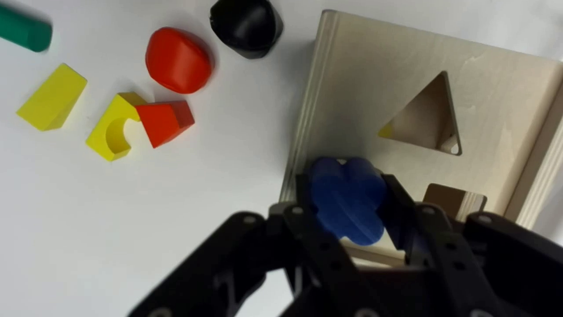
viewer distance to the black block at [246, 26] (cm): 25.5
point [126, 225] farther than the yellow wedge at [52, 97] by (cm): 4.9
the dark blue clover-shaped block at [348, 198] depth value (cm): 15.3
depth at point [321, 182] (cm): 15.8
